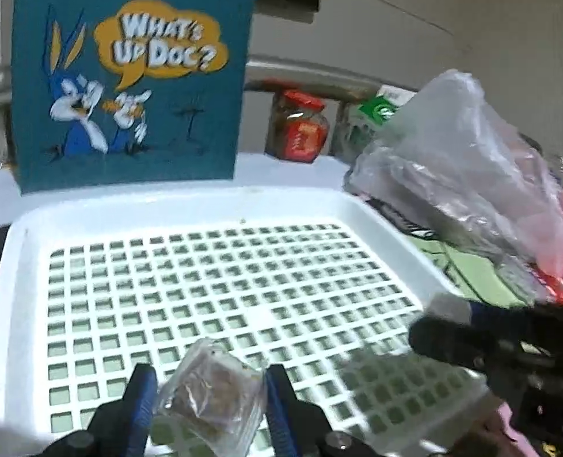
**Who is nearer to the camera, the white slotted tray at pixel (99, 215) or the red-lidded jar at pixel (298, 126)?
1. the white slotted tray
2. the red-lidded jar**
1. the white slotted tray

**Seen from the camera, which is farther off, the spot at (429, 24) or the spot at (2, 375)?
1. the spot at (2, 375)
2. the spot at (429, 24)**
2. the spot at (429, 24)

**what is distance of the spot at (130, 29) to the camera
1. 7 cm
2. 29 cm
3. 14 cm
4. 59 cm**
2. 29 cm

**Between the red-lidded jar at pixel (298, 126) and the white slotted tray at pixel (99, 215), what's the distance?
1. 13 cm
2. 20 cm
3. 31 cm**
3. 31 cm

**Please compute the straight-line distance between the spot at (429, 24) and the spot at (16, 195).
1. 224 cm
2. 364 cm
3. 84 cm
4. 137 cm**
1. 224 cm

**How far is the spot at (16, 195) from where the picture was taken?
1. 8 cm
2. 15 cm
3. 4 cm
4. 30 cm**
4. 30 cm

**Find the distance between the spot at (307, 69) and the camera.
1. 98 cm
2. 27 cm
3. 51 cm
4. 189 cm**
3. 51 cm

